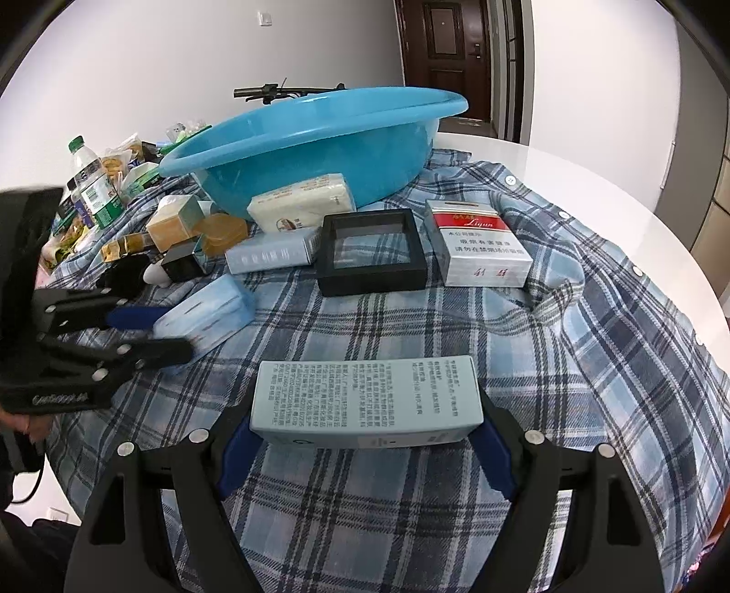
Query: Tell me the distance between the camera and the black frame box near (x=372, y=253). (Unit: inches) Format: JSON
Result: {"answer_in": 7.9}
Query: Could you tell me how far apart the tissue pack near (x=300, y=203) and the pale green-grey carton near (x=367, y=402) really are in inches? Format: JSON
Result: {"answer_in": 6.0}
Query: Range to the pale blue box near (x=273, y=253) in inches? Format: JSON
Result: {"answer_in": 7.5}
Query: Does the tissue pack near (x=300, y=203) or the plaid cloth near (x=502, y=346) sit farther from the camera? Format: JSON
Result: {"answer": "tissue pack"}
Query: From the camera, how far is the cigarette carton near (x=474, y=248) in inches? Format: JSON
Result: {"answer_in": 6.1}
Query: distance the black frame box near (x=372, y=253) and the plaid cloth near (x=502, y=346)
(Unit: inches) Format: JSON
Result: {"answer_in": 4.5}
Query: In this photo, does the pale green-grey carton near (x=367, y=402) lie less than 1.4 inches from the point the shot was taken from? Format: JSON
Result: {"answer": false}
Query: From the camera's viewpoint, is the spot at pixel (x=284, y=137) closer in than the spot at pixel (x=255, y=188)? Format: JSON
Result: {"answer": true}
